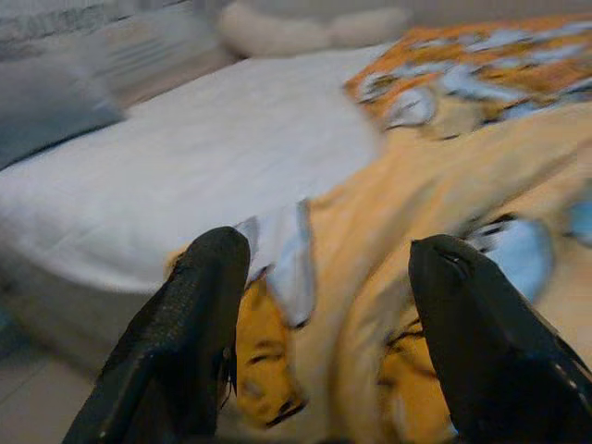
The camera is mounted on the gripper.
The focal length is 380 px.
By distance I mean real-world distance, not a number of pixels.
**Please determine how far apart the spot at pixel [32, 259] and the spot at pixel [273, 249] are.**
46.3cm

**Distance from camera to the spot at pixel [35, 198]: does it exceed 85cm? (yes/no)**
no

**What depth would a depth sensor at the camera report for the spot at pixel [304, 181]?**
54.0cm

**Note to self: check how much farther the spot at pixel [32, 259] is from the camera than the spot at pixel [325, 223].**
21.2cm

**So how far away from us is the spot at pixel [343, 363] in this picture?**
33.9cm

